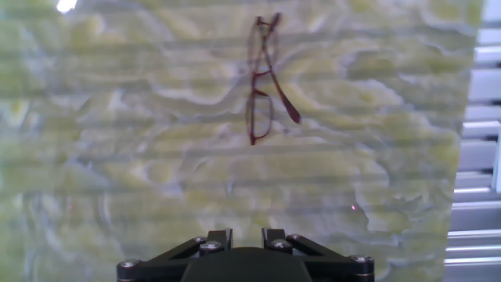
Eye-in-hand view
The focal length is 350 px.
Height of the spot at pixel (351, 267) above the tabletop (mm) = 222
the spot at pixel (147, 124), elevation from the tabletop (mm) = 0
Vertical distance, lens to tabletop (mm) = 347
